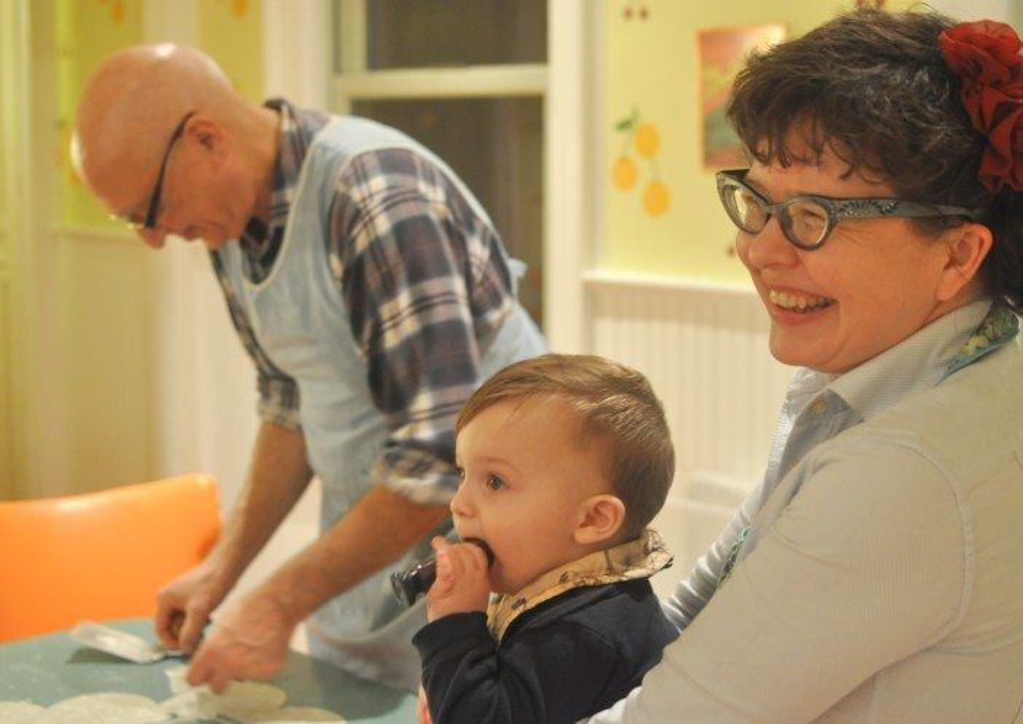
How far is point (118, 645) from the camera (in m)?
2.229
